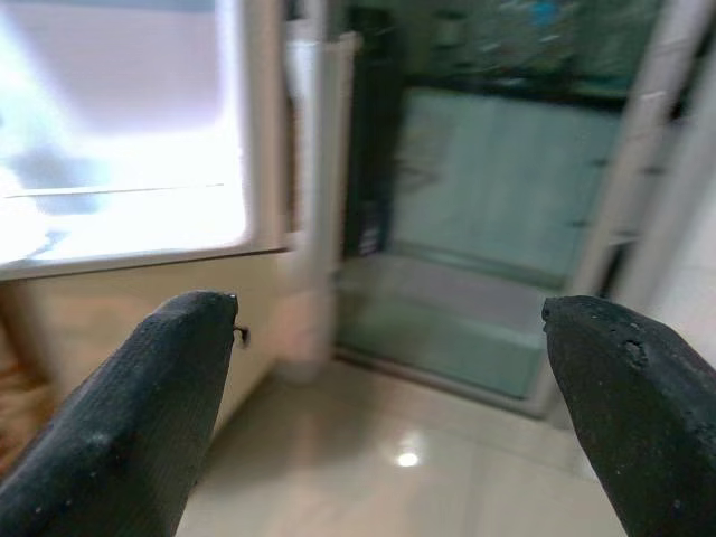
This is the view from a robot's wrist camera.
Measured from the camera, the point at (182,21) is 34.8 centimeters away.
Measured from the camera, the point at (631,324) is 7.5 centimeters away.
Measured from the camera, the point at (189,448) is 7.6 centimeters away.
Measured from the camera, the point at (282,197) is 42.4 centimeters away.
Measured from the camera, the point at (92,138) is 38.5 centimeters away.
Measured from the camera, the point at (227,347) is 9.6 centimeters away.
